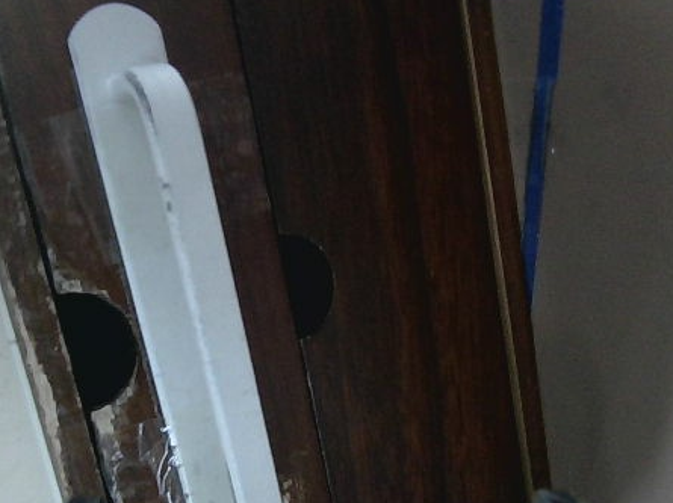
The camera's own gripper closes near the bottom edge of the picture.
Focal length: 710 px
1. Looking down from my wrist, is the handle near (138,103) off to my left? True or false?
true
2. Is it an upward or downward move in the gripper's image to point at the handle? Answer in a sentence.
In image space, the end effector points at the handle after moving up.
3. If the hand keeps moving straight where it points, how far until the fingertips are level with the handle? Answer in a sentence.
Ignoring sideways offset, the handle is ahead of the fingertips along the tool axis by 52 millimetres.
